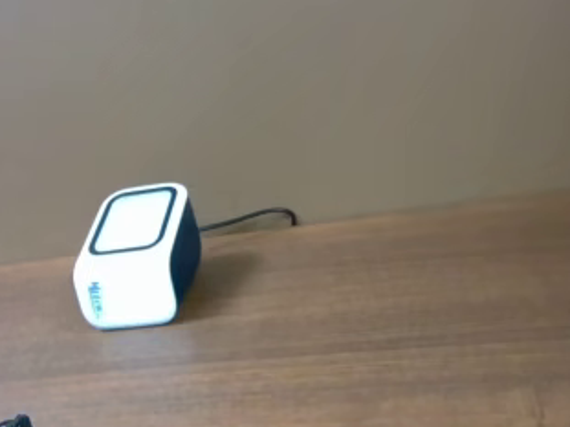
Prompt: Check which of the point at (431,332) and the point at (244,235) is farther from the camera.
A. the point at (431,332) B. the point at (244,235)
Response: B

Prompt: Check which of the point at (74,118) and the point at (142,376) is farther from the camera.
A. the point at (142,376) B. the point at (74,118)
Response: B

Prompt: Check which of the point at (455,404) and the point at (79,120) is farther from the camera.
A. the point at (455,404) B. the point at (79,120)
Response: B

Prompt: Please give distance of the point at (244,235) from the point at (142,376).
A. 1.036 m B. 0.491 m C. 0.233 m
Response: C

